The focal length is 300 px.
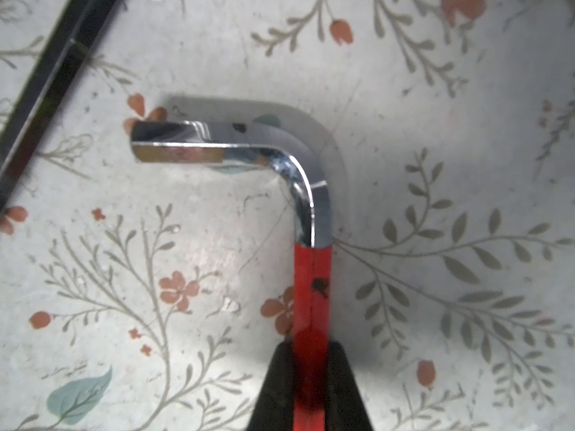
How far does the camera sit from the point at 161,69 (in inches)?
3.14

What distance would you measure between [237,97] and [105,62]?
36mm

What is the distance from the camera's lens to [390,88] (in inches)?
2.89

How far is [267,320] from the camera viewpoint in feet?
0.322

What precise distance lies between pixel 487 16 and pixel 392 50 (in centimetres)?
2.4

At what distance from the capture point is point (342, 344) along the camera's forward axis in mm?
97

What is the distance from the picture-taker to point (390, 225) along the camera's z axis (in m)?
0.084

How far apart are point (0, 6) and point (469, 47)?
123 mm

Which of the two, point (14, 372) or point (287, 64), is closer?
point (287, 64)

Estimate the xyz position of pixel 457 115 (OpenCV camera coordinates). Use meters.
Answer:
(0.045, -0.025, 0.073)

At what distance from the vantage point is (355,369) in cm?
9.9

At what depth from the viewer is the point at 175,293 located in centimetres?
9.9

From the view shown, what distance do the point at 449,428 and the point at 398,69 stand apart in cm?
11.0

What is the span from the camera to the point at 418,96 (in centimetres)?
7.3

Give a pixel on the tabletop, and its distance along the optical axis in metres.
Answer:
(498, 72), 0.069 metres

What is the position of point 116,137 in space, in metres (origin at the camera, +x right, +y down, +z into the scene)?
(-0.048, -0.021, 0.087)

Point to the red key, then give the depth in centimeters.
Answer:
(311,282), 8.5 centimeters

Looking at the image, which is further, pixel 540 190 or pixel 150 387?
pixel 150 387

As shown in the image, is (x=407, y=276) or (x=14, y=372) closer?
(x=407, y=276)
